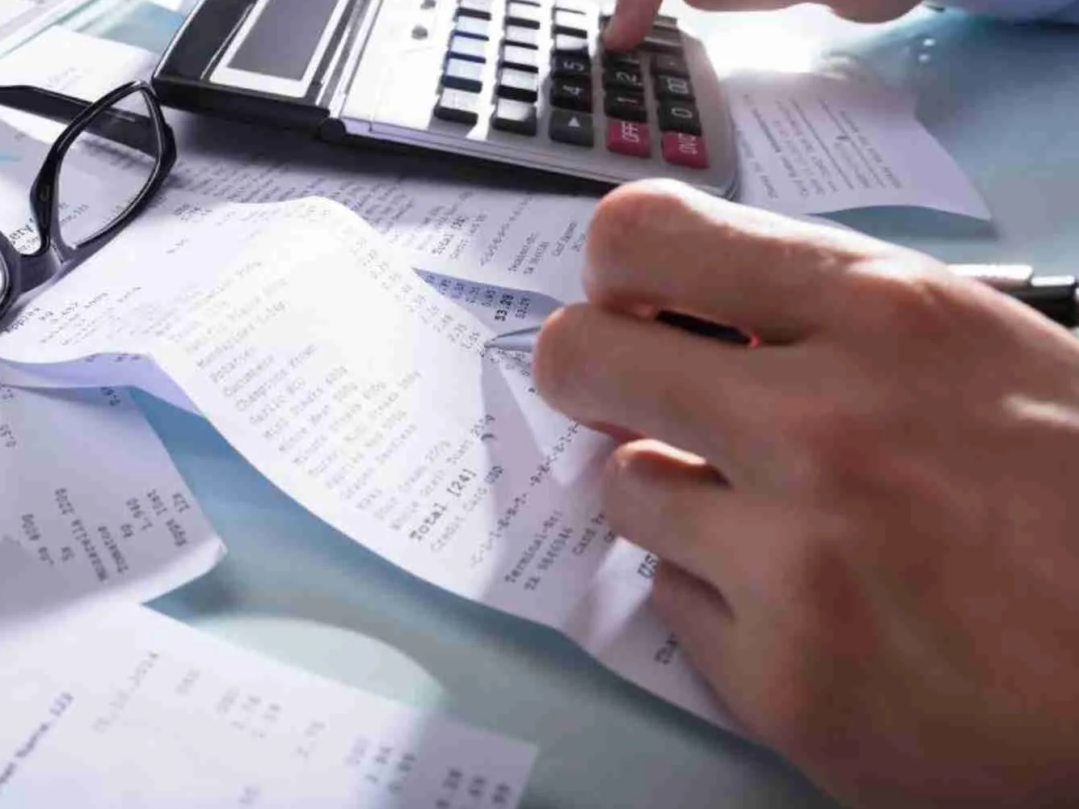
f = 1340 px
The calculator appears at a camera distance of 378 millimeters.
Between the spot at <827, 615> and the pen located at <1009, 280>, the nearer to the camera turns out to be the spot at <827, 615>.
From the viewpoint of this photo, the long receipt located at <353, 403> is 280 millimeters away.
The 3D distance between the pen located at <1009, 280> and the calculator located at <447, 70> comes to 163 millimeters.
